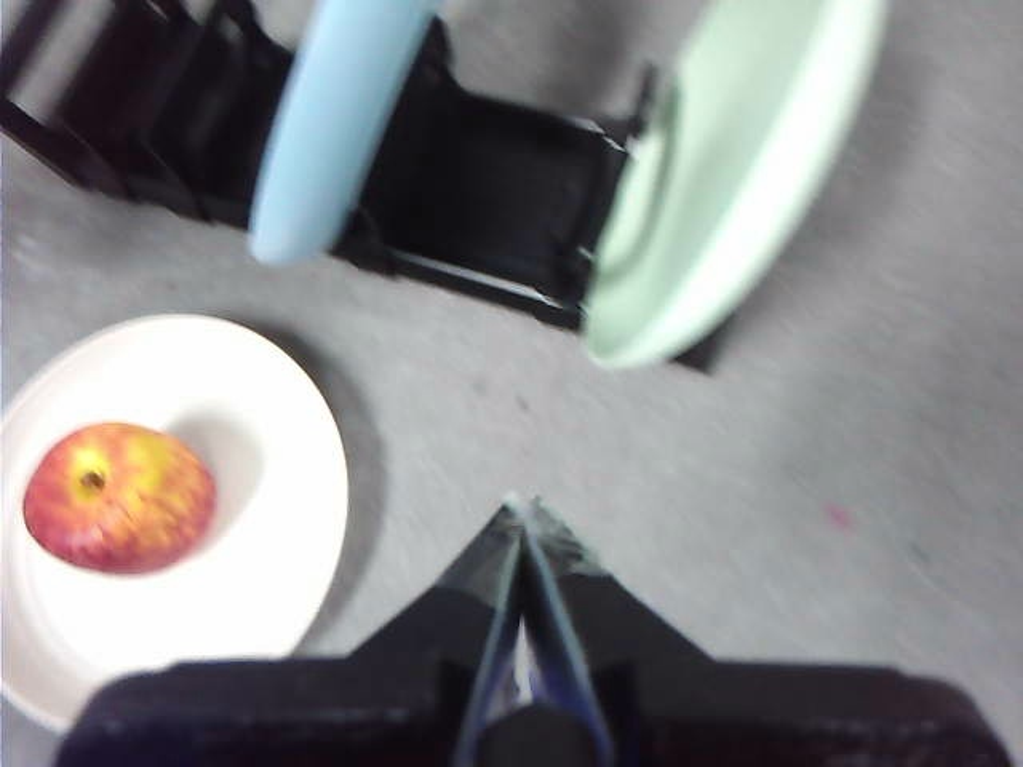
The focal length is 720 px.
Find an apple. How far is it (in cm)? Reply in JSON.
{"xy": [119, 496], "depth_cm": 31.1}
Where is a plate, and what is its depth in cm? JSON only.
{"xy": [200, 379], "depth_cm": 38.5}
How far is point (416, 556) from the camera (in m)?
0.358
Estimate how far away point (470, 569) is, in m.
0.100
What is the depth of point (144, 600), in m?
0.362
